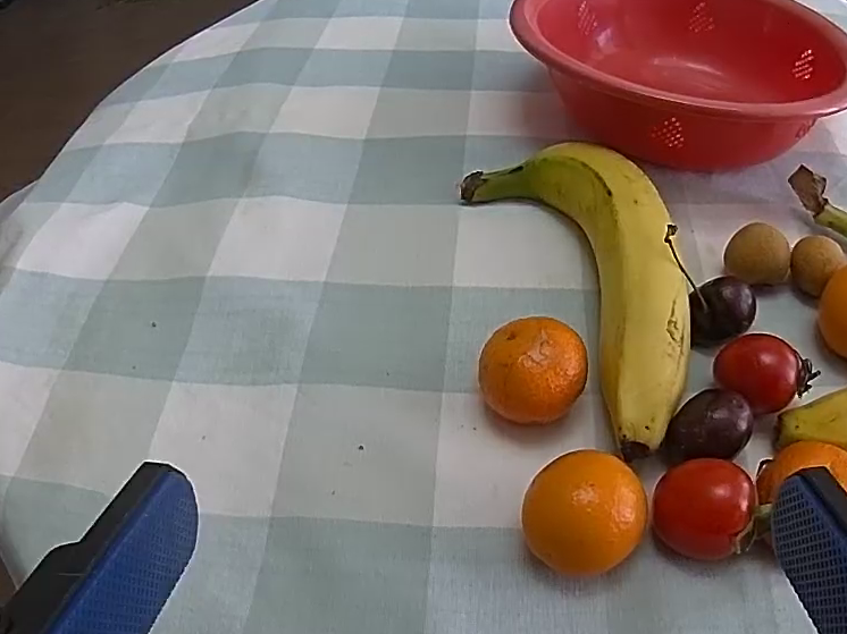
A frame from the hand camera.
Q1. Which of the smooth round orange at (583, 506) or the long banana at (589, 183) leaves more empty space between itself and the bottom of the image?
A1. The long banana.

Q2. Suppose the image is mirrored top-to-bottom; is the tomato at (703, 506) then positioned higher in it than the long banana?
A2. Yes.

